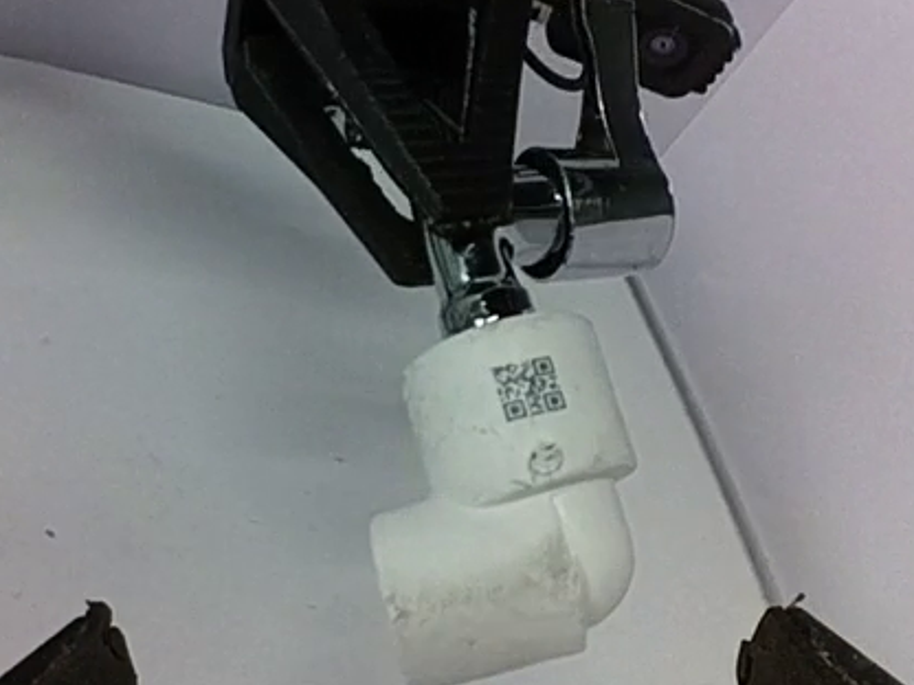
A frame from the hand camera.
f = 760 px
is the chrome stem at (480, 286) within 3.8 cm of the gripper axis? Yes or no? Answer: yes
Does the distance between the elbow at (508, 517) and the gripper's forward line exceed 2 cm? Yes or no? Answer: no
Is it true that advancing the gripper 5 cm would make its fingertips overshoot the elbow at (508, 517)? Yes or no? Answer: yes
